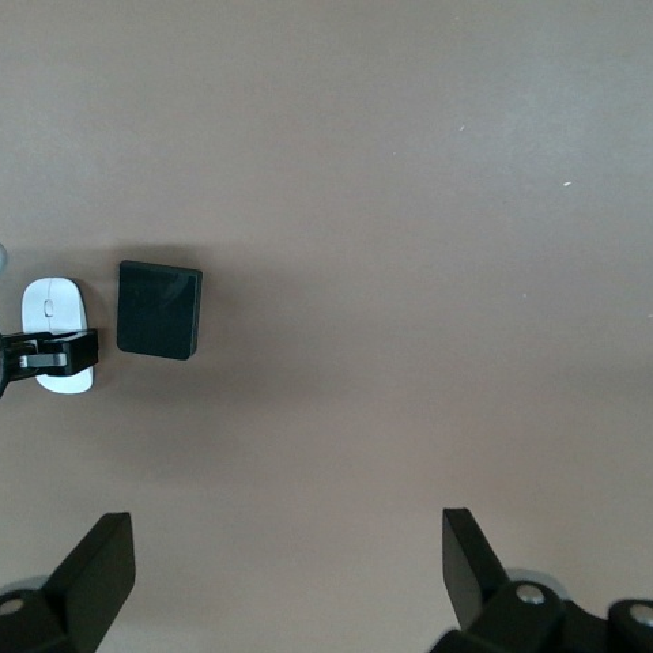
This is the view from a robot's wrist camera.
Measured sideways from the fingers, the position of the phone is 0.13m to the left.
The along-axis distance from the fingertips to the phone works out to 0.31m.
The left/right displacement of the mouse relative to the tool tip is 0.23m to the left.
